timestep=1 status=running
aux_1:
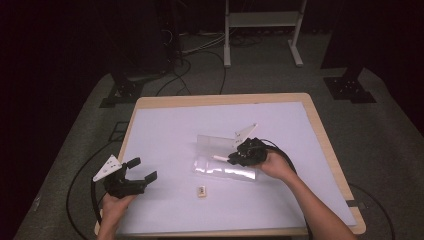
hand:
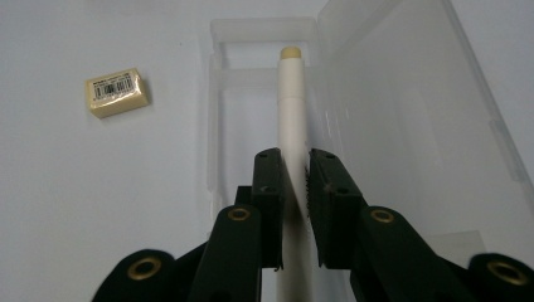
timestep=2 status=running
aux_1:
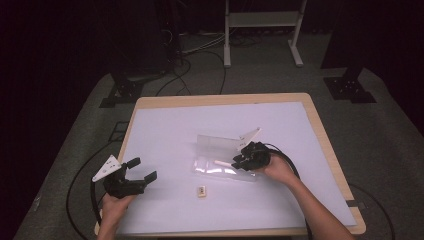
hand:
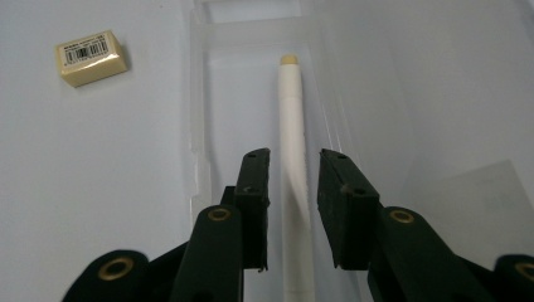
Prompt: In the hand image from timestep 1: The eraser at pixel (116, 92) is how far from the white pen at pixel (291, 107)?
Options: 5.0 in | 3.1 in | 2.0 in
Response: 5.0 in

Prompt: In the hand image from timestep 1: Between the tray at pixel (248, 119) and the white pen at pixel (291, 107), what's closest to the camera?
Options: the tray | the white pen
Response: the white pen

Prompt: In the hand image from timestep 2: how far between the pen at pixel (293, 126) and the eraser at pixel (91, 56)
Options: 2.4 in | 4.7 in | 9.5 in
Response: 4.7 in

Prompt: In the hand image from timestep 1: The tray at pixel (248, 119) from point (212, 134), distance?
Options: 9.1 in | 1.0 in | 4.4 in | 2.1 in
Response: 1.0 in

